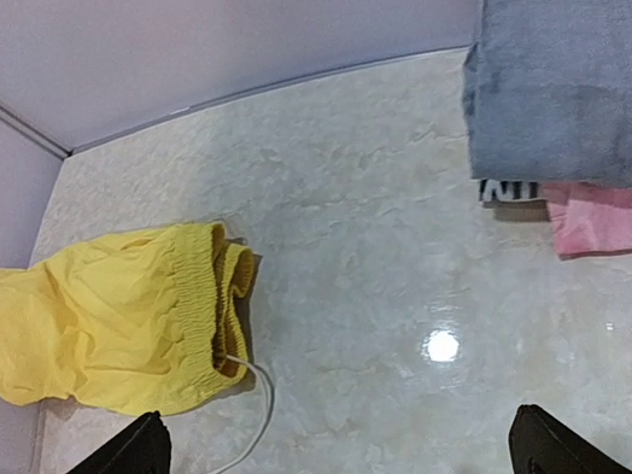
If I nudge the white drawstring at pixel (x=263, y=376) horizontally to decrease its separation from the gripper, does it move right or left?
Right
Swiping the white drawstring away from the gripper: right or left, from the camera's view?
Left
